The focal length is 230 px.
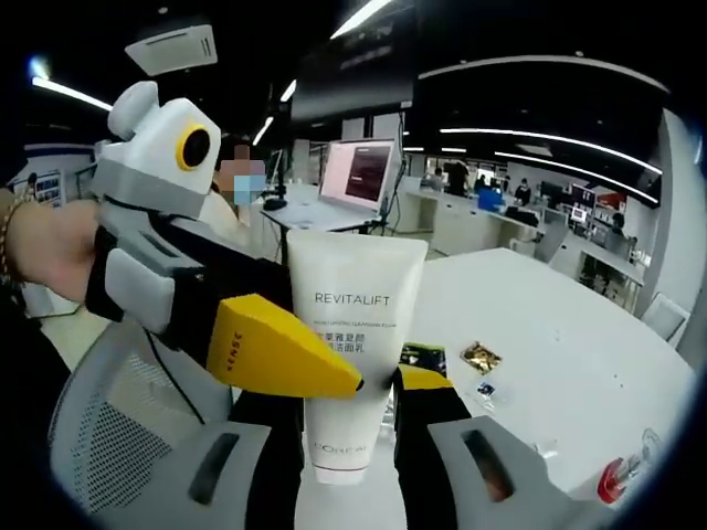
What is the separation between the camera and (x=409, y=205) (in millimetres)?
3669

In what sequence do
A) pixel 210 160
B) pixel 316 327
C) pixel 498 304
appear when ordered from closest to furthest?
pixel 316 327
pixel 210 160
pixel 498 304

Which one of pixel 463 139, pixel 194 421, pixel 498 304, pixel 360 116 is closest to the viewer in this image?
pixel 194 421

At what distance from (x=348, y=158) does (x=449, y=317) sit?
0.61 m

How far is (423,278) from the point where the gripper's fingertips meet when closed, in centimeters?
53.9

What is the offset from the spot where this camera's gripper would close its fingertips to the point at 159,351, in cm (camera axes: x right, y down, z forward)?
(-21.1, 3.4, 4.5)

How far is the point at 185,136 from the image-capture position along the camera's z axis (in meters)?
0.09

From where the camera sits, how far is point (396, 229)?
3836mm

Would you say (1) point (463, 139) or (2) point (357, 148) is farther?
(1) point (463, 139)

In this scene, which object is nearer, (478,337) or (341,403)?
(341,403)

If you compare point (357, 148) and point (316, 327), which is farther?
point (357, 148)

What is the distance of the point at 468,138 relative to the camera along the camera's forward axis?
4483 millimetres

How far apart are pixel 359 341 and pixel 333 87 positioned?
797mm

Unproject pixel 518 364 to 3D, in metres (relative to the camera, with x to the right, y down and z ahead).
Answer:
(0.299, 0.175, 0.308)

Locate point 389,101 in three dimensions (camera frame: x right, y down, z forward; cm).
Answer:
(9.6, -40.5, 46.4)

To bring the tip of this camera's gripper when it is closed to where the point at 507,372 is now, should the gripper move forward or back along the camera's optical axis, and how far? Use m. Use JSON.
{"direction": "forward", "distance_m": 0.170}

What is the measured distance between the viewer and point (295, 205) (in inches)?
31.68

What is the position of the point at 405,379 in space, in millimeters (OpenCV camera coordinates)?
(24, 48, 88)

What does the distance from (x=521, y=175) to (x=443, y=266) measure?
5.96 metres

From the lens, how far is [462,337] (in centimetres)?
39.4

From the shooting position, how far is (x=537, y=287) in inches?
23.08

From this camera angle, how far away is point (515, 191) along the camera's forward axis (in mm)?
4663

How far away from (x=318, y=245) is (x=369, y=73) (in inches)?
25.59

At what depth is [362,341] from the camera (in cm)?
10.0

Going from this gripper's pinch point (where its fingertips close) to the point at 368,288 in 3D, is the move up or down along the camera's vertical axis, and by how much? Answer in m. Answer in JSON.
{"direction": "up", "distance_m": 0.046}

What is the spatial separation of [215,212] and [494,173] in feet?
19.87

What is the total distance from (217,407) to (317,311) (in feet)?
0.81
